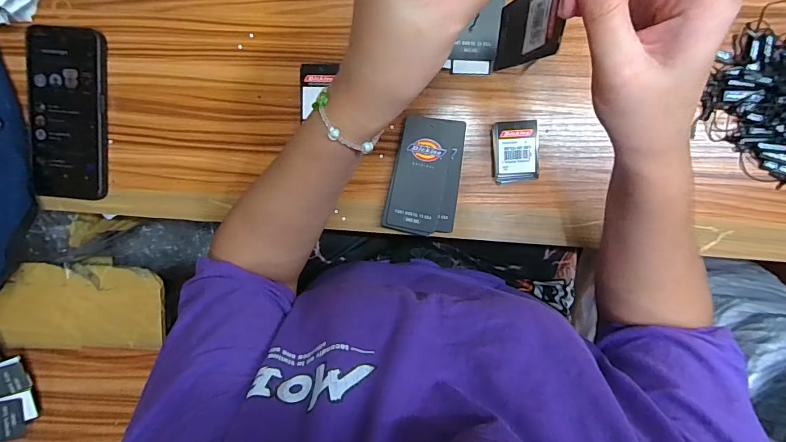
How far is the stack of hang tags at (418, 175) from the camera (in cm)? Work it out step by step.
Edge pixels: (432, 117), (415, 234)
Actual size parallel to the image plane ≈ 11.7 cm
Size in pixels = sqrt((432 - 415)^2 + (234 - 117)^2) = 118 px
Focal length ≈ 410 px
Depth = focal length * actual size / size in pixels = 410 * 11.7 / 118 = 40.7 cm
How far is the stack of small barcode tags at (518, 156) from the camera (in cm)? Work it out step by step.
Edge pixels: (514, 121), (514, 182)
Actual size parallel to the image plane ≈ 5.9 cm
Size in pixels = 182 - 121 = 61 px
Depth = focal length * actual size / size in pixels = 410 * 5.9 / 61 = 39.7 cm
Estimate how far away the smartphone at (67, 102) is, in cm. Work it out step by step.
Edge pixels: (66, 26), (68, 198)
Actual size parallel to the image plane ≈ 17.6 cm
Size in pixels = sqrt((68 - 66)^2 + (198 - 26)^2) = 172 px
Depth = focal length * actual size / size in pixels = 410 * 17.6 / 172 = 42.0 cm
